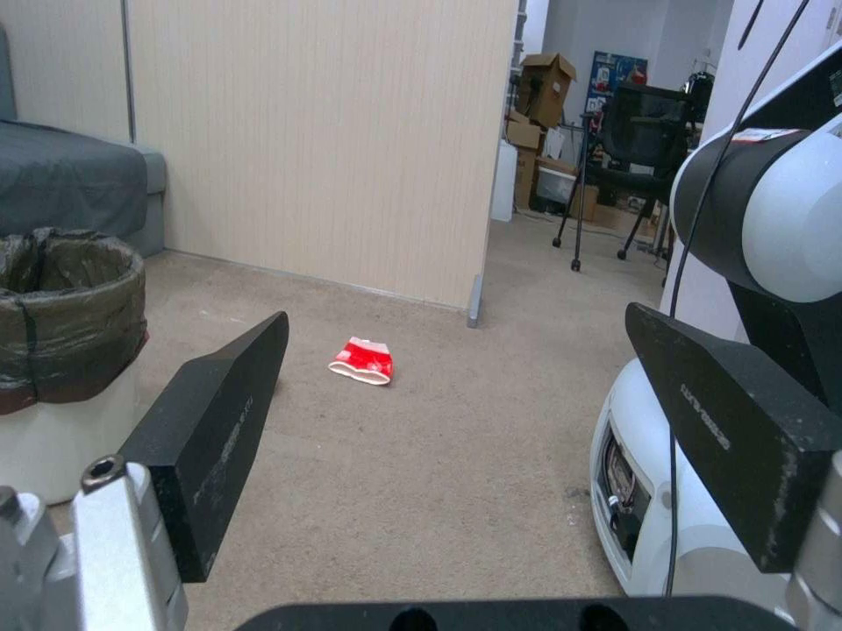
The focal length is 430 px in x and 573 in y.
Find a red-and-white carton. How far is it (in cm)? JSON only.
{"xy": [361, 361], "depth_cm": 110.9}
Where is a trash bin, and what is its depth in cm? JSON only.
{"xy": [61, 343], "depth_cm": 57.5}
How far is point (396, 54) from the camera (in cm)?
132.1
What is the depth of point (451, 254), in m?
1.560
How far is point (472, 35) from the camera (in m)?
1.311
